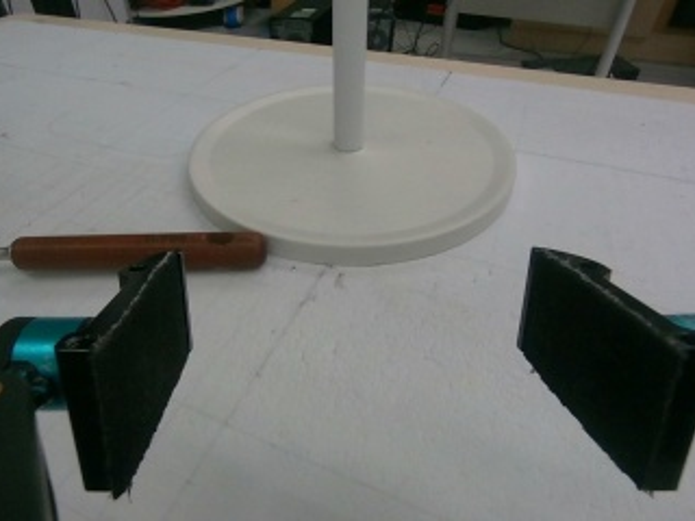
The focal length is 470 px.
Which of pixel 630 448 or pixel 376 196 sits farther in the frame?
pixel 376 196

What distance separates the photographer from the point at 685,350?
0.067 m

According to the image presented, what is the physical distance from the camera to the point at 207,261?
22.6 centimetres

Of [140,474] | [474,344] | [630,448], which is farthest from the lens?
[474,344]

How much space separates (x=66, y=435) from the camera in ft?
0.534

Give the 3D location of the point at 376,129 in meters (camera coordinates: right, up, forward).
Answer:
(0.019, 0.089, 0.324)

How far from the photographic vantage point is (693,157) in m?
0.322

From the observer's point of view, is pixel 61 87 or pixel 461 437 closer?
pixel 461 437

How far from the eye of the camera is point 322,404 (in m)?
0.177

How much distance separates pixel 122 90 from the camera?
16.11 inches

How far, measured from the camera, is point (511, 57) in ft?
7.341

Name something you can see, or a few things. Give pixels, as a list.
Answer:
- handle (133, 252)

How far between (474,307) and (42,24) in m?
0.663

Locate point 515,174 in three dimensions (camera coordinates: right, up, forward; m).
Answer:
(0.098, 0.050, 0.287)

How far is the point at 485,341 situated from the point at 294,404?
0.084m

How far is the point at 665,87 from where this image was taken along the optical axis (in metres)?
0.418

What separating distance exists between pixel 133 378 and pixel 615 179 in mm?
311

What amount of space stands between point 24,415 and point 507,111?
1.268ft
